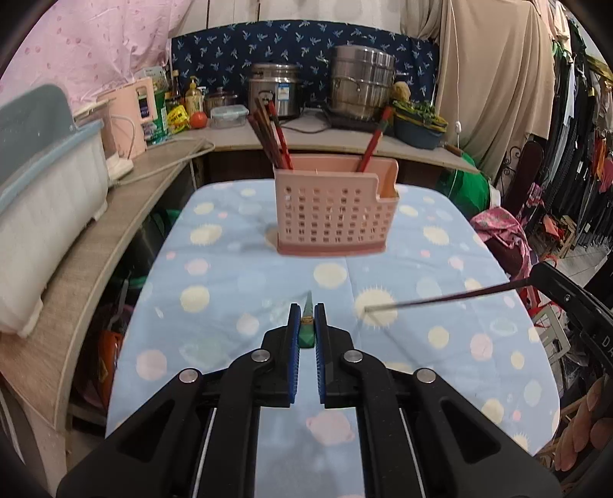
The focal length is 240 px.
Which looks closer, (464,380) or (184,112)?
(464,380)

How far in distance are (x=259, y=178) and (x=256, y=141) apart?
0.657 ft

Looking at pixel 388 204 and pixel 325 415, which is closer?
pixel 325 415

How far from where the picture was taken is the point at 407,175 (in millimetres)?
894

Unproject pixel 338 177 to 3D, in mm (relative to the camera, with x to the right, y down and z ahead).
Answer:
(39, -89, 288)

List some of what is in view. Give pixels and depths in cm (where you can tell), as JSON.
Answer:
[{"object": "pink perforated utensil basket", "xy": [333, 218], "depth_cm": 33.4}, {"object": "blue planet-print cloth", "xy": [229, 290], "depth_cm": 32.1}, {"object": "wooden counter", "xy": [77, 268]}, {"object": "red chopstick", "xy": [440, 299], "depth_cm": 31.1}, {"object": "green chopstick", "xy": [307, 330], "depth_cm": 11.5}]

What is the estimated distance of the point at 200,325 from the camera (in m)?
0.276

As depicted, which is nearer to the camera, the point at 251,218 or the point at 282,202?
the point at 282,202

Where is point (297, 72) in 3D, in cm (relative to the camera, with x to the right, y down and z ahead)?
(-4.2, -74.7, 80.2)

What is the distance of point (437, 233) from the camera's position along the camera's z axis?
17.38 inches

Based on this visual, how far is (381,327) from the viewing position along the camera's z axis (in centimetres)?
29.0

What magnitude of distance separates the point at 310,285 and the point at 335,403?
0.271m

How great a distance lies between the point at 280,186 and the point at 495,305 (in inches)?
16.13

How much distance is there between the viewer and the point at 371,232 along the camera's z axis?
363 millimetres

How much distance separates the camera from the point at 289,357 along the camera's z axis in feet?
0.263

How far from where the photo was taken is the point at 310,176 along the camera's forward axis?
28.6 centimetres

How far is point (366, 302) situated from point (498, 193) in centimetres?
122.4

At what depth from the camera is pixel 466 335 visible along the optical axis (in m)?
0.272
